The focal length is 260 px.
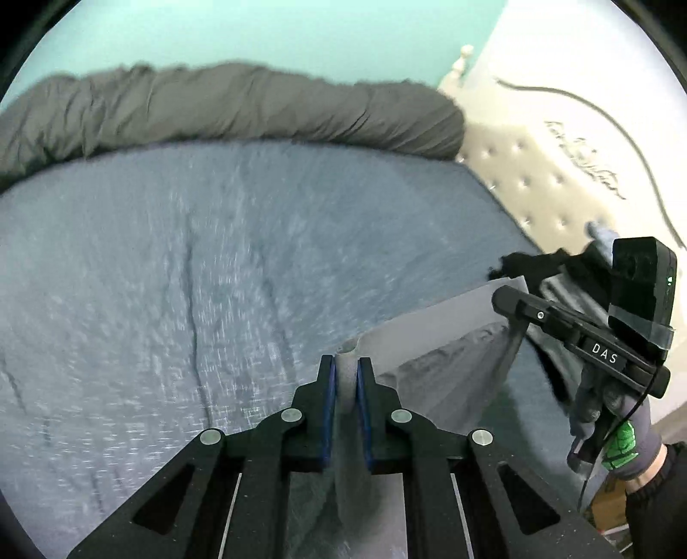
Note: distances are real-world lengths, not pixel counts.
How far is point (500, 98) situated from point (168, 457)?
1300 mm

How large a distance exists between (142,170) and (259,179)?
0.275 metres

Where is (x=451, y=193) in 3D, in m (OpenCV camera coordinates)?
(0.349, -0.322, 0.767)

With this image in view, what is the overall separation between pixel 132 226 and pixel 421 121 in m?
0.871

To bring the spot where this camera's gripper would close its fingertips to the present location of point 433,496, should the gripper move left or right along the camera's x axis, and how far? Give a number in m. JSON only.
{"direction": "right", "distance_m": 0.019}

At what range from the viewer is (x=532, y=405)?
0.348 m

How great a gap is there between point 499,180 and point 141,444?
1.144 m

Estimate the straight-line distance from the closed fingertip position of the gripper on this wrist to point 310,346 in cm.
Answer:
18.2

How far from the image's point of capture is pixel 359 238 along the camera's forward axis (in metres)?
0.466

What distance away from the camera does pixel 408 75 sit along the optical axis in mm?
842

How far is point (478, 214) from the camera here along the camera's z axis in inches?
29.11

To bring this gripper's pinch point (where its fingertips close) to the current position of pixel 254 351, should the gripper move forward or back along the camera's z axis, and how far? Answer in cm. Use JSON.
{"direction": "forward", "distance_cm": 14.8}

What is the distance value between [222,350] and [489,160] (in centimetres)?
104.8

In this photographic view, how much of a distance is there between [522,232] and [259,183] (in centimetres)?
83.3

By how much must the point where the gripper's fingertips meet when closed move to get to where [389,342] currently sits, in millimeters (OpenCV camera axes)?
(22, -12, -11)

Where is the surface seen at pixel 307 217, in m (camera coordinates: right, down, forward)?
(-0.064, -0.134, 0.457)

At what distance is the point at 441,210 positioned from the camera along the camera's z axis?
0.669 m

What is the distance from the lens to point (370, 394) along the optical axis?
8.3 centimetres

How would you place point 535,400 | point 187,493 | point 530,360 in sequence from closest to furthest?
point 187,493 < point 535,400 < point 530,360

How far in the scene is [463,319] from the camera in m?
0.145

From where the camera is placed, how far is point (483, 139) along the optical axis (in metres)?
0.802

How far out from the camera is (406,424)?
0.217ft

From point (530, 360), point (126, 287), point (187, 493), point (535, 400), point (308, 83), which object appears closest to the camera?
point (187, 493)

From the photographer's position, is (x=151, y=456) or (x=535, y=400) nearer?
(x=151, y=456)

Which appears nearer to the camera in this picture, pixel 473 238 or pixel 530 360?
pixel 530 360

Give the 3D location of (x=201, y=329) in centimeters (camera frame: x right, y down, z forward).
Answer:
(-16.3, 4.2, 27.1)
